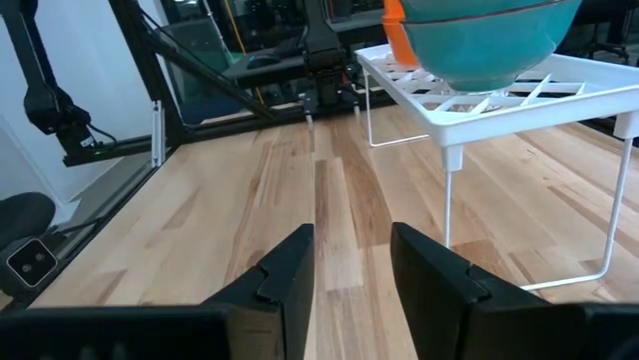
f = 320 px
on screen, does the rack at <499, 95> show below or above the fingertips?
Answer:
above
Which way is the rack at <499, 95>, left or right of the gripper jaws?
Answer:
right
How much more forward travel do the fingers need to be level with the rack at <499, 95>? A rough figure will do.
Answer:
about 5 in
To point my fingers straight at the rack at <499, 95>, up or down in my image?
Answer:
up
